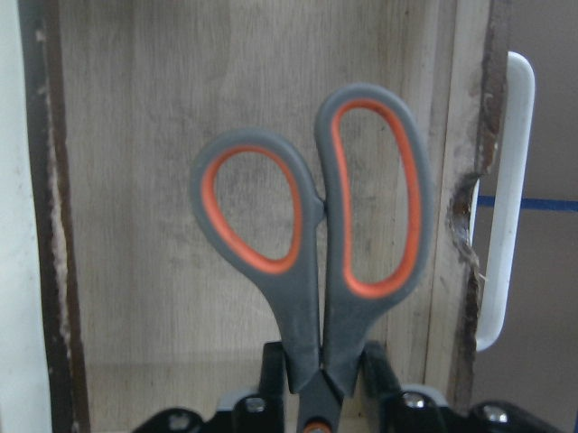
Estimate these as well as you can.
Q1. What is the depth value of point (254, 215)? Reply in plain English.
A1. From the lens, point (254, 215) is about 0.248 meters away.

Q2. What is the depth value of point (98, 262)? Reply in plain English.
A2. From the lens, point (98, 262) is about 0.243 meters away.

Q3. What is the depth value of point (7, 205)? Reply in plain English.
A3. From the lens, point (7, 205) is about 0.143 meters away.

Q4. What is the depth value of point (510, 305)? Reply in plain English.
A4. From the lens, point (510, 305) is about 0.398 meters away.

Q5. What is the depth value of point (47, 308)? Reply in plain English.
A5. From the lens, point (47, 308) is about 0.160 meters away.

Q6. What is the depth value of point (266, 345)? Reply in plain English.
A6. From the lens, point (266, 345) is about 0.155 meters away.

